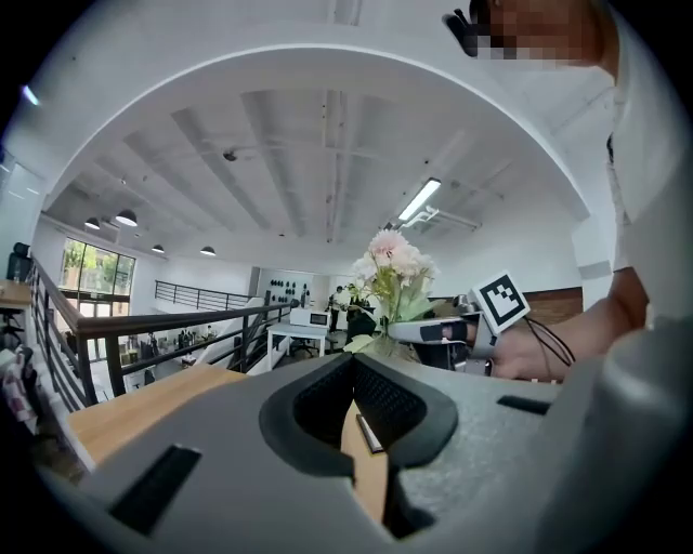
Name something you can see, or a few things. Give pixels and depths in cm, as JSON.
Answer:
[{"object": "flowers", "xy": [395, 266], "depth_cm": 22.3}]

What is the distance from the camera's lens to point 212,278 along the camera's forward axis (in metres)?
5.598

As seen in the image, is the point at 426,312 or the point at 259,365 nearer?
the point at 426,312

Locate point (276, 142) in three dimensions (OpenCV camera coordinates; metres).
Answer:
(-1.194, -2.214, 2.143)

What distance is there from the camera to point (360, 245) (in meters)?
6.276

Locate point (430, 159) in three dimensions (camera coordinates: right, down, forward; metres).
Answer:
(1.275, -1.808, 2.082)

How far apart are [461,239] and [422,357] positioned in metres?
3.940

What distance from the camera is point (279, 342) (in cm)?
302.9

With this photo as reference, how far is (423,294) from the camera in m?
0.237

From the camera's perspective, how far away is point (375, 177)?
2.772m

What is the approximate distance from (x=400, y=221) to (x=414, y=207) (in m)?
0.540

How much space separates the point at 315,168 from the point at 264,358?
3.416 m

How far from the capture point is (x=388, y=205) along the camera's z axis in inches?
139.30

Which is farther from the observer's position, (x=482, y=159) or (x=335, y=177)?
(x=335, y=177)

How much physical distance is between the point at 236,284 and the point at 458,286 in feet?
24.440

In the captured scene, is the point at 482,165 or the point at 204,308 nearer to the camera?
the point at 482,165

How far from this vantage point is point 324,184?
3250 mm

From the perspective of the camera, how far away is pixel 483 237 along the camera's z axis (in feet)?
8.501
